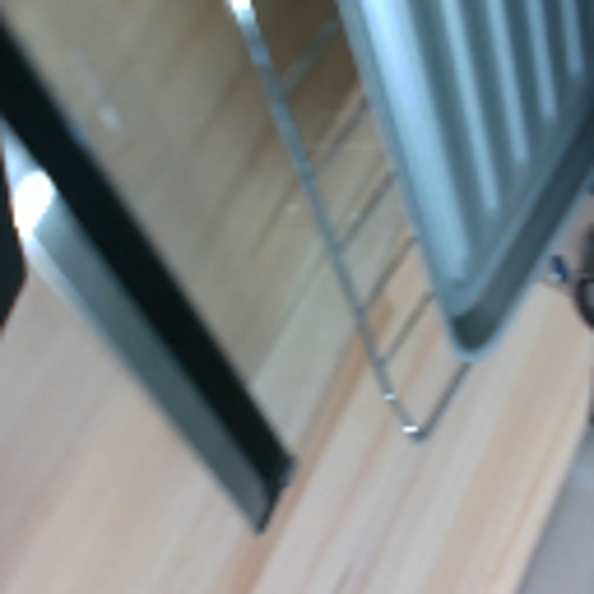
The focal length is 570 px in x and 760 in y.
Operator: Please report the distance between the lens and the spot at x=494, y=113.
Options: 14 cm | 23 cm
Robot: 23 cm
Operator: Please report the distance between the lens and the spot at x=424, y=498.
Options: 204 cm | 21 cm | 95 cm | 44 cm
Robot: 44 cm
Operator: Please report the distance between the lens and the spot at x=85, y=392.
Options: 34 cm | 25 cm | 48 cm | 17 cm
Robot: 25 cm
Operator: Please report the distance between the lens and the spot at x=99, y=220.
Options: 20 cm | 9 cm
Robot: 20 cm
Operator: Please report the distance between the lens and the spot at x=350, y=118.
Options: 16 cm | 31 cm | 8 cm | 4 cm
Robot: 31 cm
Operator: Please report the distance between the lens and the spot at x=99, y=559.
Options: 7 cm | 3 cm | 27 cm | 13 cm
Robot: 27 cm
